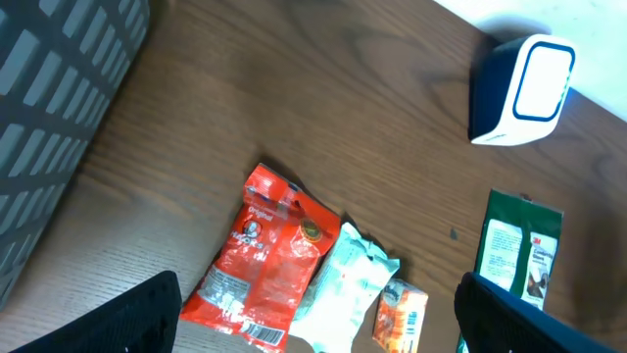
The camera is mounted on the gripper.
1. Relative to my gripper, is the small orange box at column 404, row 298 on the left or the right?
right
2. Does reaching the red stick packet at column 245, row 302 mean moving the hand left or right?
left
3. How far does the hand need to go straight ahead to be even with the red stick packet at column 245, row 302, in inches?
5.7 in
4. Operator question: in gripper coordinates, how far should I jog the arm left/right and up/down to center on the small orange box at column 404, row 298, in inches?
right by 3.7 in, down by 7.5 in
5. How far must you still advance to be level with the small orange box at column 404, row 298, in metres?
0.173 m
